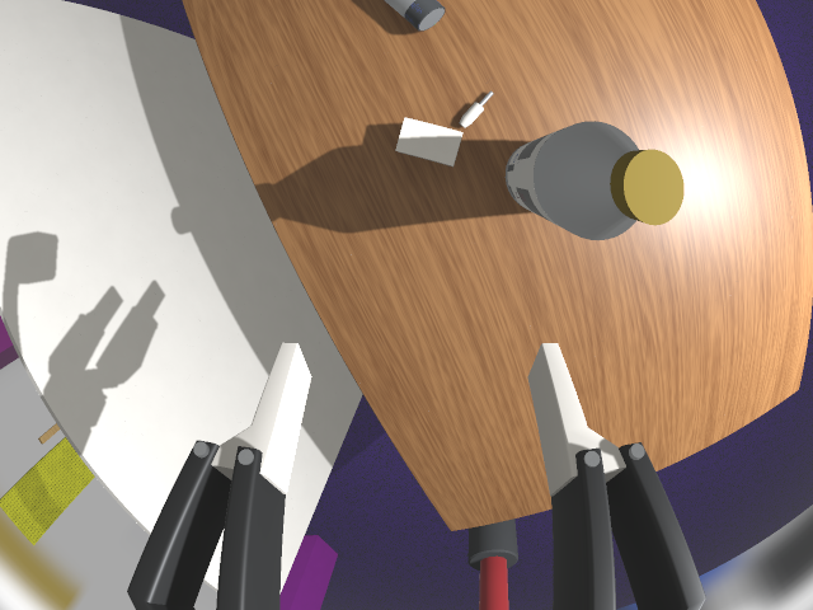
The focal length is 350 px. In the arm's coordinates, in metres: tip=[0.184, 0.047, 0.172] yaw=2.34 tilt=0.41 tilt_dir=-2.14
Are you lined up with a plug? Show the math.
Plug: at (474, 111)
Spot straight below the gripper: (443, 239)
Gap right in the image ≈ 0.027 m
Gap up in the image ≈ 0.120 m
Image right, in the arm's axes = (cos(yaw), sin(yaw)) = (cos(2.34), sin(2.34)) = (-0.696, 0.718)
Image up, in the arm's axes = (-sin(yaw), cos(yaw)) = (-0.718, -0.696)
Move = gap right · image right + gap up · image up = 0.027 · (-0.696, 0.718) + 0.120 · (-0.718, -0.696) = (-0.105, -0.064) m
Target = tip + move = (0.184, 0.047) + (-0.105, -0.064) = (0.079, -0.017) m
Length of the move = √((-0.105)² + (-0.064)²) = 0.123 m
Lined up (within 0.02 m)? 0.123 ≥ 0.02, so no
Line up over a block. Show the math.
Block: at (428, 141)
Spot straight below the gripper: (443, 239)
Gap right in the image ≈ -0.011 m
Gap up in the image ≈ 0.089 m
Image right, in the arm's axes = (cos(yaw), sin(yaw)) = (cos(2.34), sin(2.34)) = (-0.696, 0.718)
Image up, in the arm's axes = (-sin(yaw), cos(yaw)) = (-0.718, -0.696)
Move = gap right · image right + gap up · image up = -0.011 · (-0.696, 0.718) + 0.089 · (-0.718, -0.696) = (-0.056, -0.070) m
Target = tip + move = (0.184, 0.047) + (-0.056, -0.070) = (0.128, -0.023) m
Length of the move = √((-0.056)² + (-0.070)²) = 0.090 m
Already lined up (within 0.02 m)? 0.090 ≥ 0.02, so no
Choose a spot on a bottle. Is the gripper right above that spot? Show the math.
Bottle: at (590, 182)
Spot straight below the gripper: (443, 239)
Gap right in the image ≈ 0.073 m
Gap up in the image ≈ 0.062 m
Image right, in the arm's axes = (cos(yaw), sin(yaw)) = (cos(2.34), sin(2.34)) = (-0.696, 0.718)
Image up, in the arm's axes = (-sin(yaw), cos(yaw)) = (-0.718, -0.696)
Move = gap right · image right + gap up · image up = 0.073 · (-0.696, 0.718) + 0.062 · (-0.718, -0.696) = (-0.095, 0.009) m
Target = tip + move = (0.184, 0.047) + (-0.095, 0.009) = (0.089, 0.056) m
Length of the move = √((-0.095)² + 0.009²) = 0.095 m
Lined up (within 0.02 m)? 0.095 ≥ 0.02, so no
